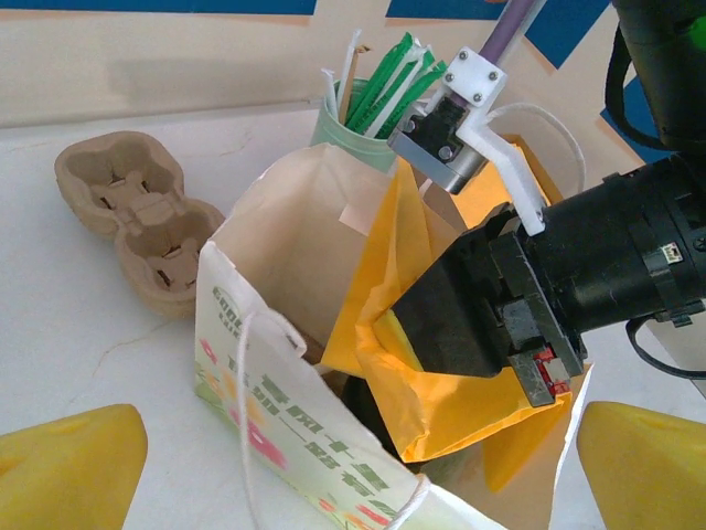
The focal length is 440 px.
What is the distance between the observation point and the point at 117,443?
0.086 m

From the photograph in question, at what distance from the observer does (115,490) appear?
0.085 meters

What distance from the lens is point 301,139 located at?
25.66 inches

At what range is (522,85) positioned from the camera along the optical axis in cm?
81.7

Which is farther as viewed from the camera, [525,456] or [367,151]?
[367,151]

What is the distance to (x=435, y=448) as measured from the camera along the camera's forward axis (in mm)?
215

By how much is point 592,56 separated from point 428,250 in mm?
662

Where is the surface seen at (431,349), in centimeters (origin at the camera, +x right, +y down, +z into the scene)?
(3.7, 4.0, 20.4)

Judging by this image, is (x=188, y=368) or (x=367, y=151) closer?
(x=188, y=368)

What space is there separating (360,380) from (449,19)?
2.176 ft

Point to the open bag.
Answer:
[255,443]

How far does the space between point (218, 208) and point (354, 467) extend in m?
0.395

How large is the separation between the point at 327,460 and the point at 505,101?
0.810 m

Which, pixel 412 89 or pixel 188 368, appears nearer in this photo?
pixel 188 368

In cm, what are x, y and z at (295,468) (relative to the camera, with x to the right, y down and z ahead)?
(-4.5, 15.6, 32.9)

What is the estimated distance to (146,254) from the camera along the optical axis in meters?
0.431

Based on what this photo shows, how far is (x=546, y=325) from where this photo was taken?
0.158m

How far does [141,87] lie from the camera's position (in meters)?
0.574
